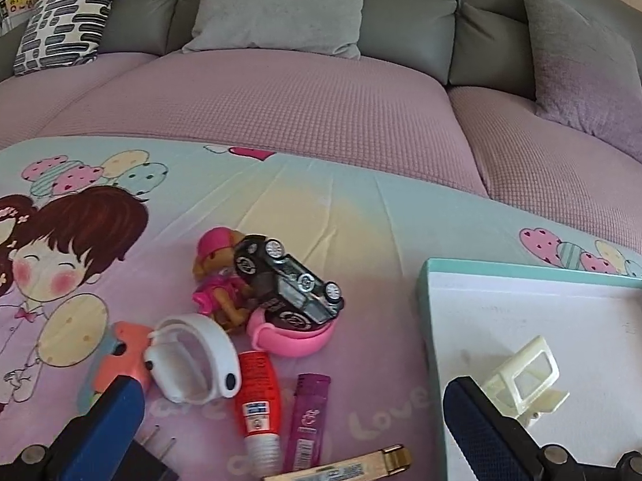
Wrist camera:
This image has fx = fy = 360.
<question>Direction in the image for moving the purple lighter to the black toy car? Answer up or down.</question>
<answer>up</answer>
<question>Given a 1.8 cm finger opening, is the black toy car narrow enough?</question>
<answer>no</answer>
